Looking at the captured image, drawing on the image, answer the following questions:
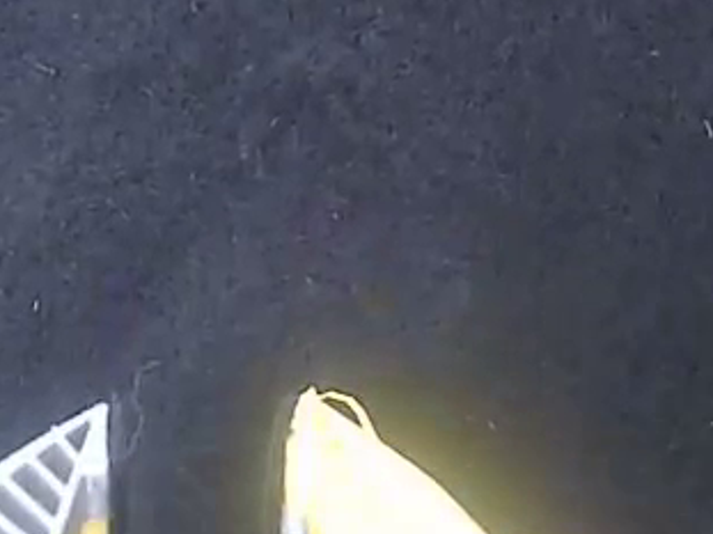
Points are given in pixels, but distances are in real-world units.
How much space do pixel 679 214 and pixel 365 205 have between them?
0.172 ft

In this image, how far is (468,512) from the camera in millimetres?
164

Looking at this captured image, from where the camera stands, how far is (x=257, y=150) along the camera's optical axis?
161 millimetres

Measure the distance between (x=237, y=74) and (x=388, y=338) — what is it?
0.047 m

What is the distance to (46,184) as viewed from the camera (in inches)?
6.00

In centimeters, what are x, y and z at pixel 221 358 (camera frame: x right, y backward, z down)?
(-2.0, -15.6, 1.4)

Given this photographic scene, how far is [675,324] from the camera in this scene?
6.92 inches

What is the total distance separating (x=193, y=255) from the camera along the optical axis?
0.514 ft

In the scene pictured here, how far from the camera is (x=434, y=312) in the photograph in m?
0.165

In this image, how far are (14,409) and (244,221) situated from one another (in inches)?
1.75

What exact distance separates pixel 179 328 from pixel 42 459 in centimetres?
4.0

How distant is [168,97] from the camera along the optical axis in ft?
0.518

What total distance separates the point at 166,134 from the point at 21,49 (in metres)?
0.025

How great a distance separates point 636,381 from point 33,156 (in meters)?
0.101

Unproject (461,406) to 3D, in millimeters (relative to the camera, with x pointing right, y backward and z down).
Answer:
(16, -165, 22)

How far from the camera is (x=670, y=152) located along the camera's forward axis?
0.585 feet

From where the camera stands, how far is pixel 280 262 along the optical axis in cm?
16.0

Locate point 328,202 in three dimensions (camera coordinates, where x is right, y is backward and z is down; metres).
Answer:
(-0.004, -0.163, -0.010)
